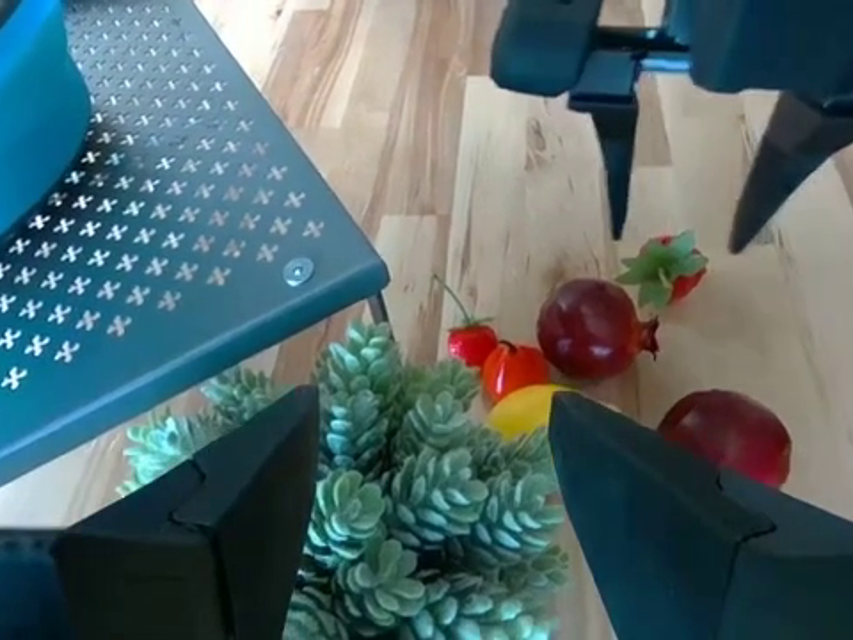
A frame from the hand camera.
Question: Lateral offset direction of the dark red pomegranate at 596,335 relative to the TCP: left or right? Reply in plain English.
Answer: To grasp the dark red pomegranate at 596,335, the jaws have to slide right.

Question: Is the tool tip left of the strawberry at 667,269?
Answer: Yes

Question: Going 9 inches along the direction the fingers point: short of the dark red pomegranate at 596,335 still?
Answer: No

Question: How far must you still advance to be level with the strawberry at 667,269? Reply in plain English.
Answer: Along where the gripper points, the separation between its tips and the strawberry at 667,269 is 7.6 inches.

